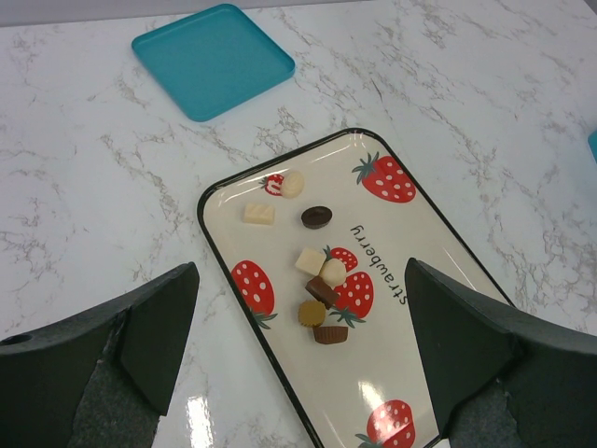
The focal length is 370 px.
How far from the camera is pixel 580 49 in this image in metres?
0.658

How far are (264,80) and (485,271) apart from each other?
39.6 centimetres

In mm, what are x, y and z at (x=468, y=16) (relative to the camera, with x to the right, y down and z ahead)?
(303, -383, 664)

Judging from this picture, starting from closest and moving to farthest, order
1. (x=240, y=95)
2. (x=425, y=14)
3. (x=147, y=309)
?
(x=147, y=309) < (x=240, y=95) < (x=425, y=14)

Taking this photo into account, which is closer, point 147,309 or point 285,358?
point 147,309

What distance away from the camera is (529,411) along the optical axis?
6.9 centimetres

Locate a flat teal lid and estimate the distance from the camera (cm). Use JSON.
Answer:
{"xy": [213, 58], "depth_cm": 54.6}

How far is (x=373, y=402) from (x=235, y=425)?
13.7 cm

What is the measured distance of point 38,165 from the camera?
443 millimetres

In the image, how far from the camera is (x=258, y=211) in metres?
0.428

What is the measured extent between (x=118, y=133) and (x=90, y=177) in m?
0.072

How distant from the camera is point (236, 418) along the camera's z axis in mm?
349

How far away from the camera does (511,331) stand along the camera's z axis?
77 mm

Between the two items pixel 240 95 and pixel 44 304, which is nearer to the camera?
pixel 44 304

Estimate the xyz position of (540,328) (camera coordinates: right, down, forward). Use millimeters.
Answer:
(52, 23, 80)

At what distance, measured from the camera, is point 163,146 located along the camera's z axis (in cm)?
47.3

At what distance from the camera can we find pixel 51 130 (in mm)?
466

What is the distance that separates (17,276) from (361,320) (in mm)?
371
